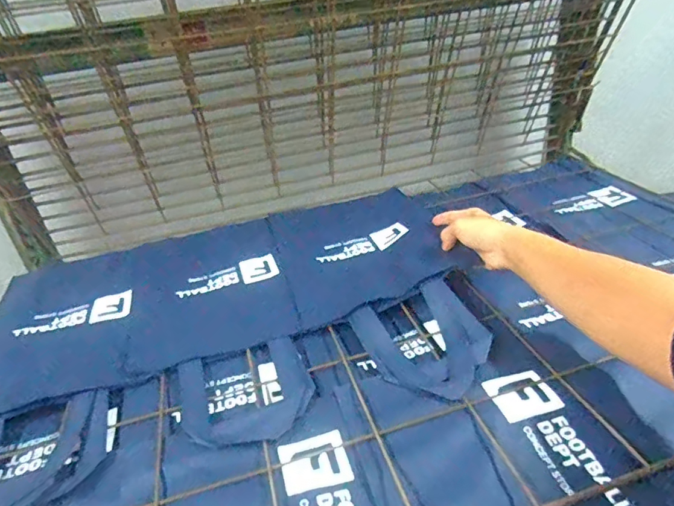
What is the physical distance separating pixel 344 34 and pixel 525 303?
1.592ft

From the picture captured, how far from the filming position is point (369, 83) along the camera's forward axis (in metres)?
0.780

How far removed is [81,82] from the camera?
666 mm

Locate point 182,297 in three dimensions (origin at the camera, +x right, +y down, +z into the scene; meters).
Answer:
(-0.220, 0.063, 0.679)

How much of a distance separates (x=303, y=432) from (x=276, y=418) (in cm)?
3.3

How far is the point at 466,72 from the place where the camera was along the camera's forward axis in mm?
835

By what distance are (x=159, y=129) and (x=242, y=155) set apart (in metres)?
0.134

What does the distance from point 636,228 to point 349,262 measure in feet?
1.482

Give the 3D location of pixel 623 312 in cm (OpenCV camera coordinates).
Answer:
(25.5, 5.3, 42.5)

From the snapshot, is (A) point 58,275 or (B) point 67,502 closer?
(B) point 67,502

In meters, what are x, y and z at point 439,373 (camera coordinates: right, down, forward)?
(0.108, 0.127, 0.502)

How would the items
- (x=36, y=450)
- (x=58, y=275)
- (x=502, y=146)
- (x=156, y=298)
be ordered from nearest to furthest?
(x=36, y=450) < (x=156, y=298) < (x=58, y=275) < (x=502, y=146)

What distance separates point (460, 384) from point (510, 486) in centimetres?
10.7

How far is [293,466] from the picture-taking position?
43.4cm

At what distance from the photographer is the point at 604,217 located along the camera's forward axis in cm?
78.3

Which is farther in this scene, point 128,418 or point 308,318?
point 308,318

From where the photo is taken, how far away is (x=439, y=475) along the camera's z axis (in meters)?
0.418

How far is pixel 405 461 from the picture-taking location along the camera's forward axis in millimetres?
432

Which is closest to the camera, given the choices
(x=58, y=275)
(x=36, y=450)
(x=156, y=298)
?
(x=36, y=450)

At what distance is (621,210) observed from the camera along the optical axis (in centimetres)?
80.1

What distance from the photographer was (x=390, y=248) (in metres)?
0.730

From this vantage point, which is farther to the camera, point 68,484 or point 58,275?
point 58,275

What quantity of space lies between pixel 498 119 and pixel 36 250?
0.863 meters
